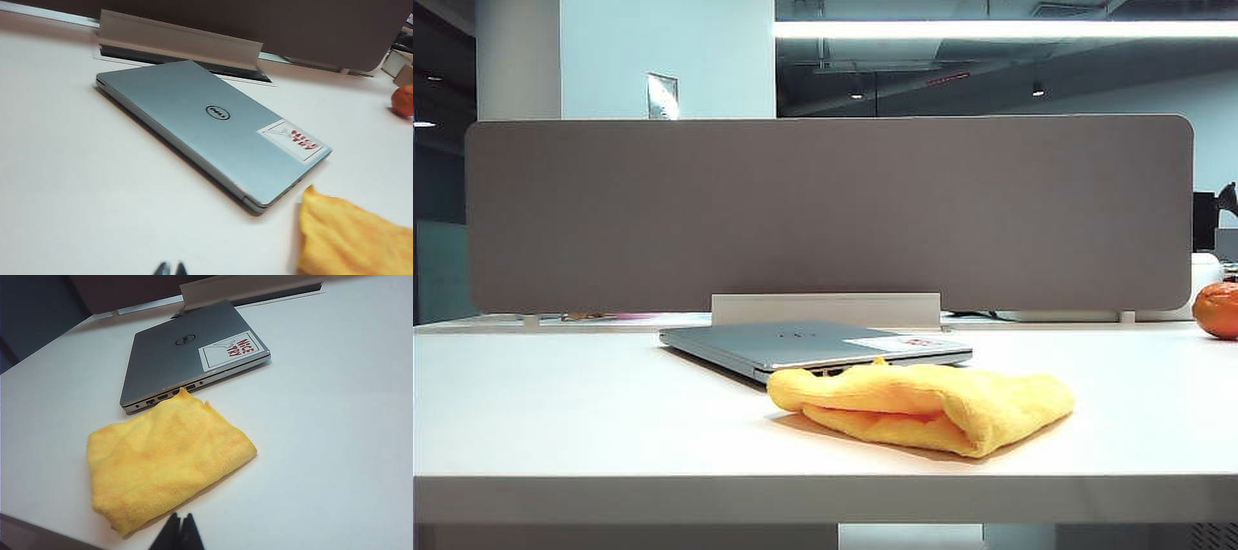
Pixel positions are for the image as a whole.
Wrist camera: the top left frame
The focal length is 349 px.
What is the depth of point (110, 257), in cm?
31.2
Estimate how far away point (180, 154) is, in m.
0.467
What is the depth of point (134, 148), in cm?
44.9
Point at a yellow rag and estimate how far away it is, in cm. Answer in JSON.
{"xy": [365, 252], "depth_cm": 39.2}
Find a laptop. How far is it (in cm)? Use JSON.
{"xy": [207, 124], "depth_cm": 51.5}
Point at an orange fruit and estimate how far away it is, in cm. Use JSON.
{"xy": [409, 101], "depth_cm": 84.5}
